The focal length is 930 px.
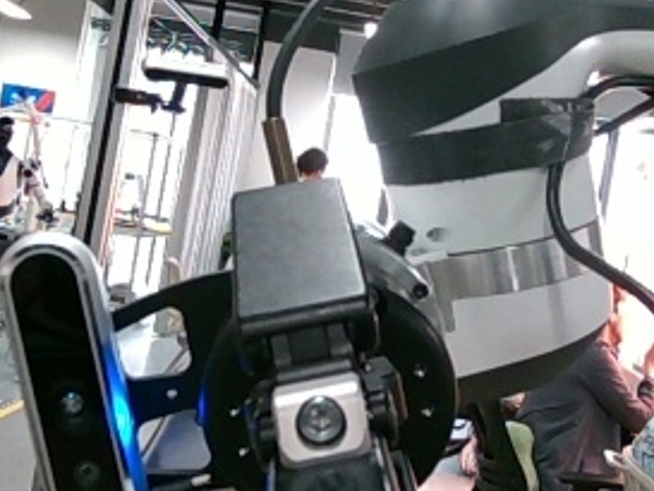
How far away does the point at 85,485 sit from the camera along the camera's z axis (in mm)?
189

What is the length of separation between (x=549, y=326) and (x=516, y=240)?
39mm

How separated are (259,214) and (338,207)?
0.017 metres

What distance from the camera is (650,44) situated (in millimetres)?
389

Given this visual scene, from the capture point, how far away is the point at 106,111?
50.39 inches

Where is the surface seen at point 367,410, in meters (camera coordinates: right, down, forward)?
(0.007, 0.028, 0.161)

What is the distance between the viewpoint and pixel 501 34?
36.8 centimetres

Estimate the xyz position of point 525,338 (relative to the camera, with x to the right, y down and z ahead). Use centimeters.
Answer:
(8.4, 3.9, 38.4)

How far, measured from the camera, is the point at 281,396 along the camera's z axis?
0.163 meters

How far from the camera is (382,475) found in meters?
0.144

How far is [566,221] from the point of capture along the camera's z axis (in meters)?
0.387

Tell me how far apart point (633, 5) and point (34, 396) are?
1.001 feet

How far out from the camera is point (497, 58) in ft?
1.210

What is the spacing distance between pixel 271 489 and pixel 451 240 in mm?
246

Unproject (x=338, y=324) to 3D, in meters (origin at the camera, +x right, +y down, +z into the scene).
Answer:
(0.003, 0.015, 0.174)

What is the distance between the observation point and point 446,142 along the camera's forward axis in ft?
1.244
